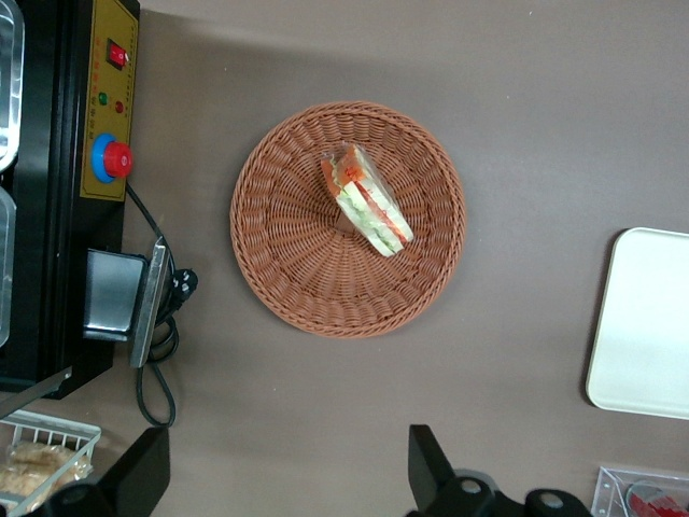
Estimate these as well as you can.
If air were blown at the tray at (640, 360) from the outside inward toward the photo's middle, which way would the tray at (640, 360) be pushed, left or right? Return JSON.
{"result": "left"}
From one position equally far from both, which of the sandwich or the basket at (314, 271) would still fit entirely in the frame at a tighter zoom? Return JSON.
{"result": "the sandwich"}
